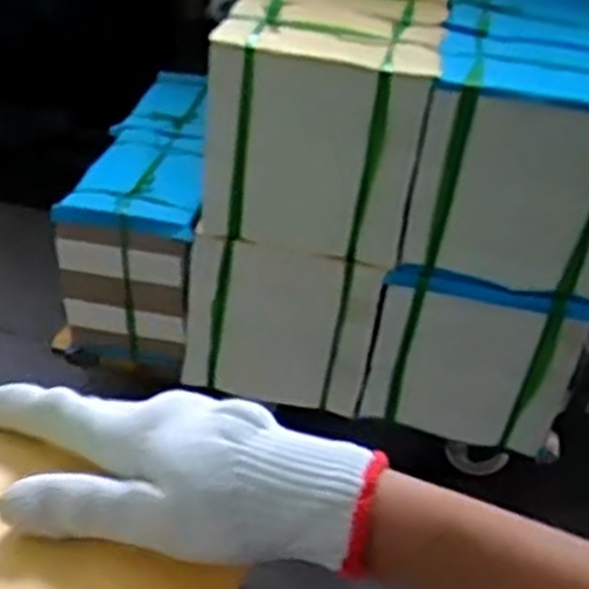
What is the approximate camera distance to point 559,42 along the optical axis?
1.694 metres

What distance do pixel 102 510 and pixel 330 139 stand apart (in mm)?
1349

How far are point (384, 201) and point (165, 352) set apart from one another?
569 millimetres

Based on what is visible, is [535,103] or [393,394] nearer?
[535,103]

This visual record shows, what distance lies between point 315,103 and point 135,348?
0.639 m

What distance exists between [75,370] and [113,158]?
0.465m

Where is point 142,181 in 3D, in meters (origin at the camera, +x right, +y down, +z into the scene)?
(-0.304, -0.224, 1.835)

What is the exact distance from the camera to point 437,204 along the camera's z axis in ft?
5.410

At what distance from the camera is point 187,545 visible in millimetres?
335

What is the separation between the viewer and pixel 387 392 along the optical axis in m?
1.864

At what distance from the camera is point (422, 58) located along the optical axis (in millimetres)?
1543

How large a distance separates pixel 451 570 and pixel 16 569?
0.557 ft

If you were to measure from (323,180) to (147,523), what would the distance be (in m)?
1.373

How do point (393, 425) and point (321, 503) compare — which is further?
point (393, 425)

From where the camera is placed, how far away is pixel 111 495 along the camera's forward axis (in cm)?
33.7

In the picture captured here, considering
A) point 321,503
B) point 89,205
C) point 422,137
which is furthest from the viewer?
point 89,205

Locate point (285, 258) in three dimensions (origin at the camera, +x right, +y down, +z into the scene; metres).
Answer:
(-0.019, -0.068, 1.783)

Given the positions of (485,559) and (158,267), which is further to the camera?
(158,267)

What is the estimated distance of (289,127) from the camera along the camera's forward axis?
165.5 cm

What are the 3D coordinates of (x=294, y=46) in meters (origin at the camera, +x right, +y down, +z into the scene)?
(-0.002, -0.412, 1.580)

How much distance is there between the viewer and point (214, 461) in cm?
34.1

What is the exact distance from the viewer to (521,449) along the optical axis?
1.889m

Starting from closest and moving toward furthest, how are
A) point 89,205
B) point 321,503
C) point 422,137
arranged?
point 321,503, point 422,137, point 89,205
